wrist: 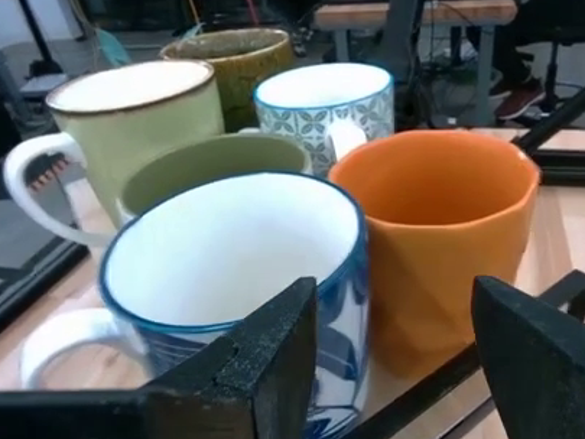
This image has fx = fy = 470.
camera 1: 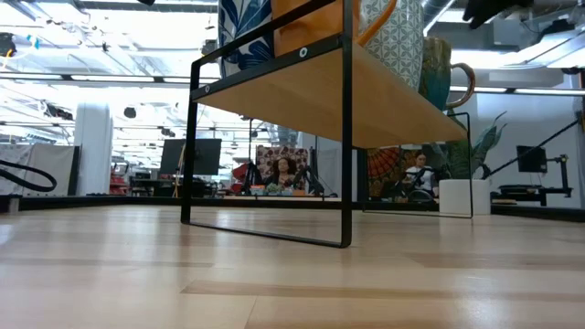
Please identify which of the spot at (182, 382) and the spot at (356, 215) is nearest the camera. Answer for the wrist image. The spot at (182, 382)
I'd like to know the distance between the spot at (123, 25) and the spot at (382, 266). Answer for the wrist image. 598.2cm
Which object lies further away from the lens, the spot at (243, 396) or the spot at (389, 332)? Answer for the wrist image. The spot at (389, 332)
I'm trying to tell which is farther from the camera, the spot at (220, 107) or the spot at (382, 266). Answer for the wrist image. The spot at (220, 107)
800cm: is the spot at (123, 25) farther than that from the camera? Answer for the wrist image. No
